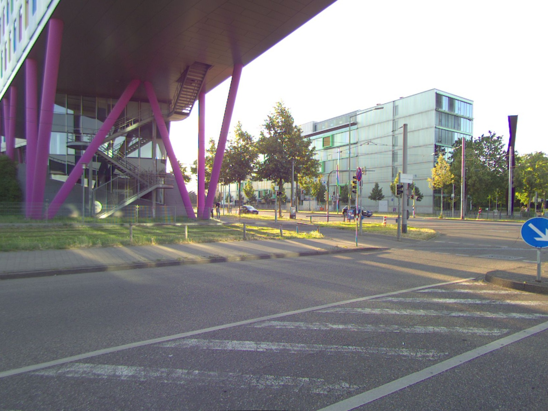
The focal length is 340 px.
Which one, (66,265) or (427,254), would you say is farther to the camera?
(427,254)

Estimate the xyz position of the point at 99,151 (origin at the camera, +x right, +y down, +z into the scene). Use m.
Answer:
(-15.75, -4.63, 29.80)

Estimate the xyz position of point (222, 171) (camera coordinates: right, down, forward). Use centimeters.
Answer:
(-758, -478, 4947)

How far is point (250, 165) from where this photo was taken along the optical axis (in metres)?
48.2

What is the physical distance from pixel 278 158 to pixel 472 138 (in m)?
53.7

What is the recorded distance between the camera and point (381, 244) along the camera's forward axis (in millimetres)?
15421

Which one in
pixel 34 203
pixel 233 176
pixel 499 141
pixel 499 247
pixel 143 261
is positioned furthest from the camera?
pixel 499 141

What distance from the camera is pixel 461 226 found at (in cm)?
2441

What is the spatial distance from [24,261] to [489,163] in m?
77.9

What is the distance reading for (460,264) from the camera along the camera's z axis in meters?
9.58

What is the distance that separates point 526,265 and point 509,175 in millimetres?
56014

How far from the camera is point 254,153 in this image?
48599 mm

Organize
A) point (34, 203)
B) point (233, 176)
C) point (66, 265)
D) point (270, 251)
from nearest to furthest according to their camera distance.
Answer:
1. point (66, 265)
2. point (270, 251)
3. point (34, 203)
4. point (233, 176)

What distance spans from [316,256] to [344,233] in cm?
845

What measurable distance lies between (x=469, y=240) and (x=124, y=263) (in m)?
15.8

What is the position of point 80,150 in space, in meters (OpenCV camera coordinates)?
(-19.33, -5.27, 32.94)

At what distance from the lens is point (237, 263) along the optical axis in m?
9.35

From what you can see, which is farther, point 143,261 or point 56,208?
point 56,208

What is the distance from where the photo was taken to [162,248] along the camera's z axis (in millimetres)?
11035

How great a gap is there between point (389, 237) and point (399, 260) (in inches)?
324

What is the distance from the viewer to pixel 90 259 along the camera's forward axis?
8.82m

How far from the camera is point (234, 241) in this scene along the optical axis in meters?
13.4

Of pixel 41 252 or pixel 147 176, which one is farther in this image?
pixel 147 176
